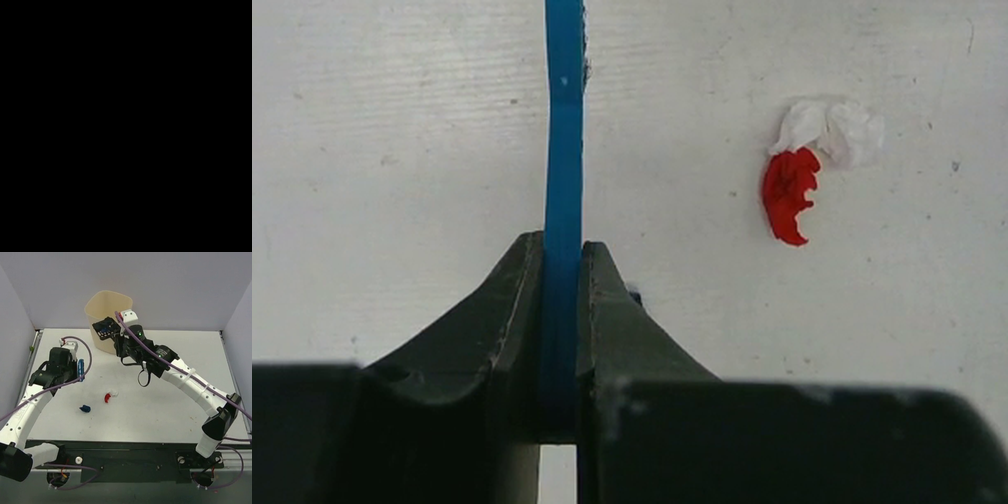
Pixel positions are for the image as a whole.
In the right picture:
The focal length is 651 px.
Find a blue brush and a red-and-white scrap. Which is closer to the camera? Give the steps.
Blue brush: at (560, 24), depth ~ 13.9 cm
Red-and-white scrap: at (799, 173), depth ~ 32.5 cm
Depths: 13.9 < 32.5
Closer to the camera: blue brush
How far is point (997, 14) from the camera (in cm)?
34.3
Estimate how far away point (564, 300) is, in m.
0.124
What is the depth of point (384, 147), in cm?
33.5
